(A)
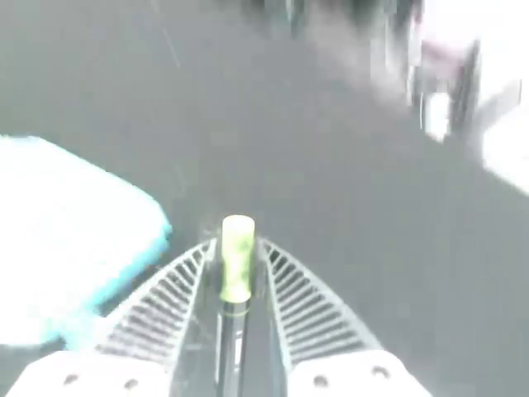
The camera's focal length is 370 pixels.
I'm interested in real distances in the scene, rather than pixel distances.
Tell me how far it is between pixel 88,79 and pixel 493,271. 45.2 centimeters
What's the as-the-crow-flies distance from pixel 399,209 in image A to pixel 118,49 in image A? 33.9 centimeters
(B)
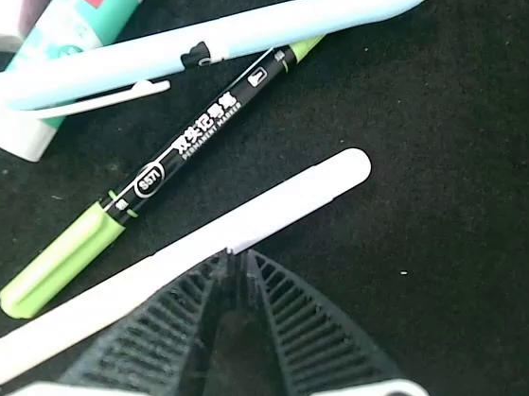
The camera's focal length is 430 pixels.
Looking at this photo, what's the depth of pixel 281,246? 14.5 centimeters
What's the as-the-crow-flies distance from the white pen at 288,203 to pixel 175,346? 6.2 centimeters
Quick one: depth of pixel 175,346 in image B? 9.0 centimeters
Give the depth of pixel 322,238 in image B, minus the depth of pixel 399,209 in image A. -24.7 centimeters
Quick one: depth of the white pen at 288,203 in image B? 13.8 centimeters
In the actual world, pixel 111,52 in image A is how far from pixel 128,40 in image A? 2.3 centimeters
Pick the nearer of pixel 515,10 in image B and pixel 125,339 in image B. pixel 125,339 in image B
